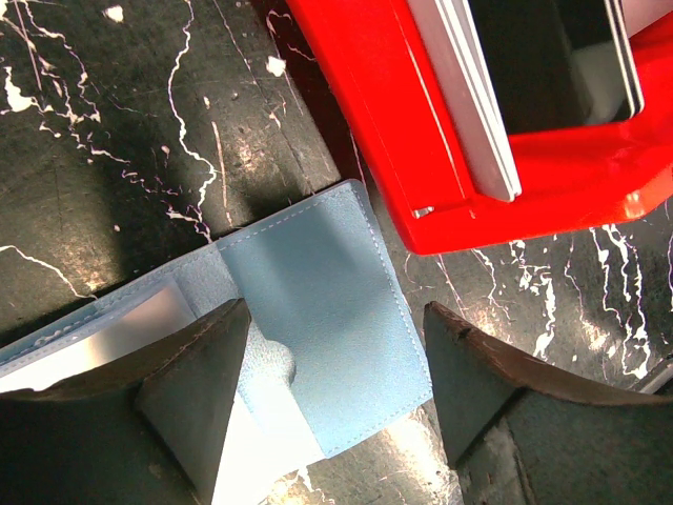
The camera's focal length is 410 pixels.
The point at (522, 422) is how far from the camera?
2.8 in

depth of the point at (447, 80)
4.2 in

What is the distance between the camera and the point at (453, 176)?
4.8 in

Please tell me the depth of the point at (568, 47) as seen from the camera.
4.2 in

